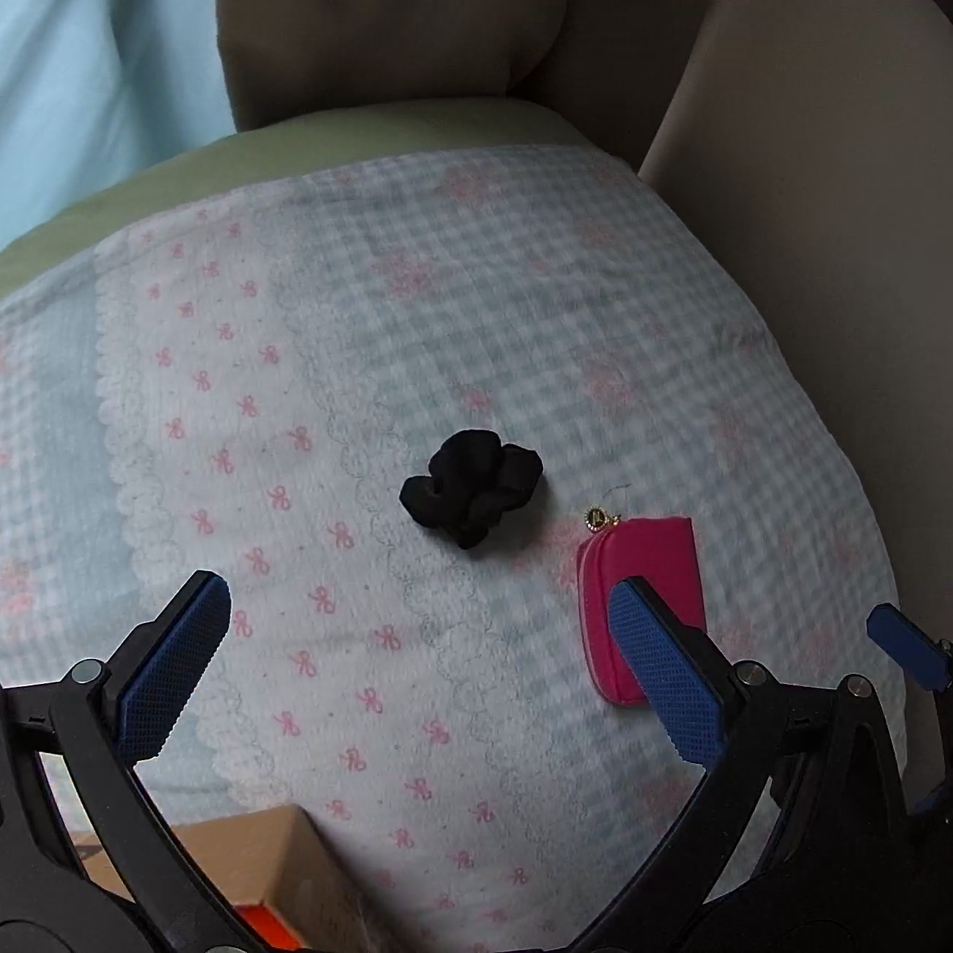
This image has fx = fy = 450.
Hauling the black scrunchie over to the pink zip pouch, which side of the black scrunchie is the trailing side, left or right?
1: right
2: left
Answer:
2
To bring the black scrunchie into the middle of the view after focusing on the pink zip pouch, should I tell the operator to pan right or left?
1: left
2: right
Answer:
1
